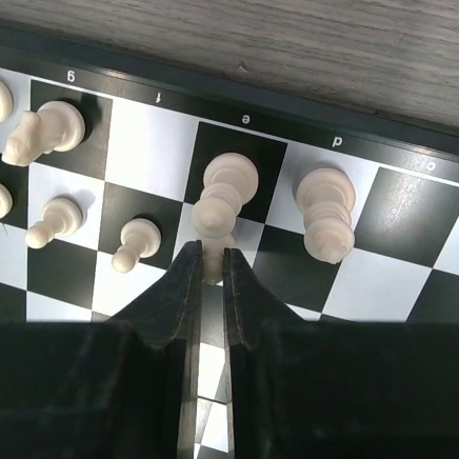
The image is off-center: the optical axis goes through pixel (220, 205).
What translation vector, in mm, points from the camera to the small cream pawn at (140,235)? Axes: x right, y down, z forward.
[-30, 11, 156]
